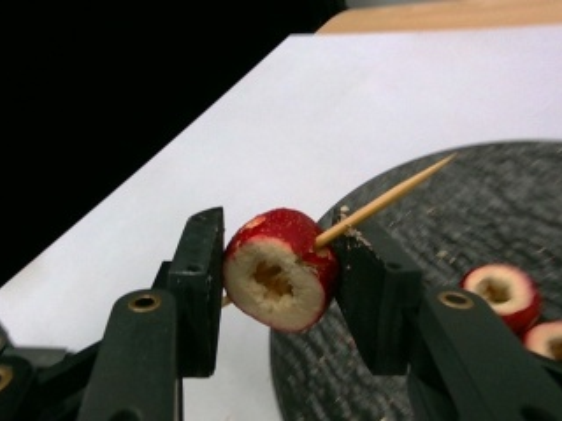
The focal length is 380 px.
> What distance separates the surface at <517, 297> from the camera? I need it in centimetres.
16
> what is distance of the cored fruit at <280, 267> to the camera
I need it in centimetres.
9
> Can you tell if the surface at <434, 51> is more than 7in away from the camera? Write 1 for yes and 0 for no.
1
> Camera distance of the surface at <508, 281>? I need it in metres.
0.17
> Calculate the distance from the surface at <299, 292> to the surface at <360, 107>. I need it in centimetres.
30
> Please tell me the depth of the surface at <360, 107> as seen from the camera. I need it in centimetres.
35
